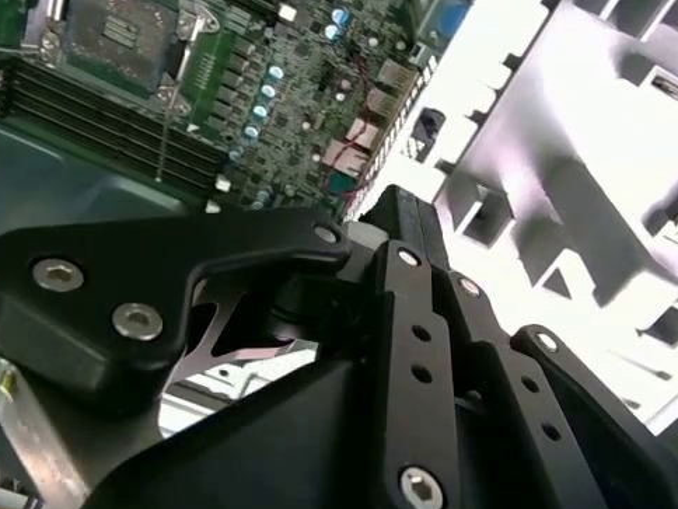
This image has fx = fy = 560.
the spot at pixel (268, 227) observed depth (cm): 11
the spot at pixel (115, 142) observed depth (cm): 37
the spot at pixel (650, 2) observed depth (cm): 28
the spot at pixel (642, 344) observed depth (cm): 45
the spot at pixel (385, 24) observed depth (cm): 32
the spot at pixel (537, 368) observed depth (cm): 10
